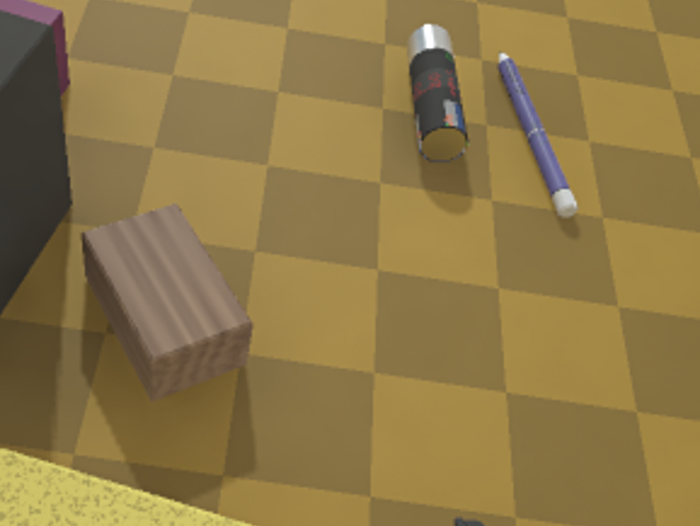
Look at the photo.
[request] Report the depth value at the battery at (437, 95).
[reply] 380 millimeters
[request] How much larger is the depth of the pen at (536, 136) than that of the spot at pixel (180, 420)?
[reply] 119 millimeters
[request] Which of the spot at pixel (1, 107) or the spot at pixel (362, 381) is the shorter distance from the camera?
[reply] The spot at pixel (1, 107)
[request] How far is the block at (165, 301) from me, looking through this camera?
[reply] 274 millimeters
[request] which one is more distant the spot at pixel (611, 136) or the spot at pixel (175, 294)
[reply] The spot at pixel (611, 136)
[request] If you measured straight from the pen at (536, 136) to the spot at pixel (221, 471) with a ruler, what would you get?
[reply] 217 millimeters
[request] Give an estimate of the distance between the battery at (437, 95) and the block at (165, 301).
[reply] 167 millimeters
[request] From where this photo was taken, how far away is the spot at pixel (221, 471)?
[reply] 267 millimeters
